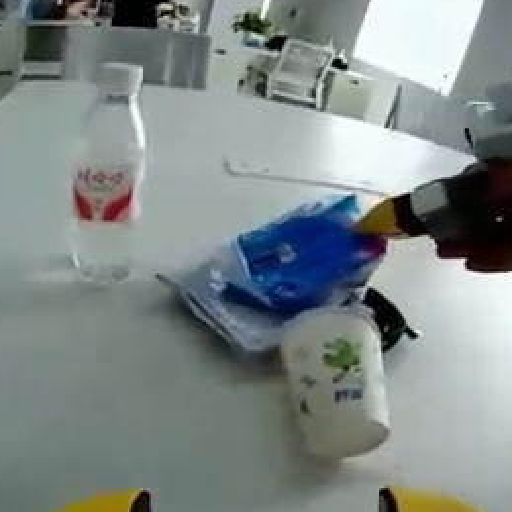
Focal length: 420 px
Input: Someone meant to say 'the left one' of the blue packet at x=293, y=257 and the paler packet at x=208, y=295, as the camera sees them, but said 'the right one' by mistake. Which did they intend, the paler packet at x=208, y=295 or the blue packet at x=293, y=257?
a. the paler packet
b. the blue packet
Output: a.
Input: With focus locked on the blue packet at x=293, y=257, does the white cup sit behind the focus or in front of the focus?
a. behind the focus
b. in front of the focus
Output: b.
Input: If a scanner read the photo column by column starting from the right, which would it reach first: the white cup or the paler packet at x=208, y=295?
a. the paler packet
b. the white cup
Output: b.
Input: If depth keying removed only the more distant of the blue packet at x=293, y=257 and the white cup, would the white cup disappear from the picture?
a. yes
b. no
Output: b.
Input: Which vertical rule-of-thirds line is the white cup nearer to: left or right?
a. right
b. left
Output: a.
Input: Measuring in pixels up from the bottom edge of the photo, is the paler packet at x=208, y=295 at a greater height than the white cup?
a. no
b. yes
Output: b.
